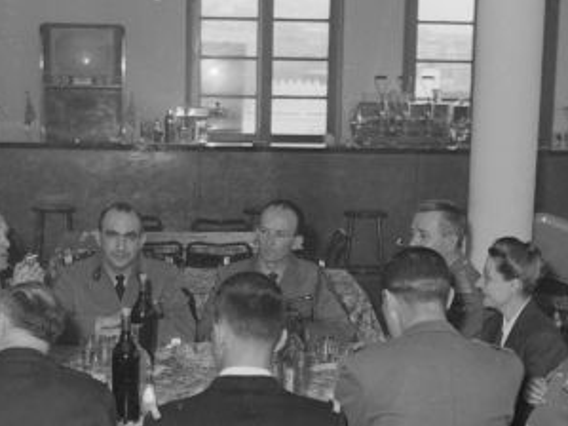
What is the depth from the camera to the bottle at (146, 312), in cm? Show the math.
Edge pixels: (148, 276), (148, 356)
True size across the view ≈ 28.9 cm
Apparent size = 356 − 276 = 80 px
Focal length ≈ 1270 px
Depth = focal length × true size ÷ apparent size = 1270 × 28.9 ÷ 80 = 458.8 cm
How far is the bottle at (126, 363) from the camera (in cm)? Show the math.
Edge pixels: (126, 315), (126, 424)
True size across the view ≈ 33.0 cm
Apparent size = 424 − 315 = 109 px
Depth = focal length × true size ÷ apparent size = 1270 × 33.0 ÷ 109 = 384.5 cm
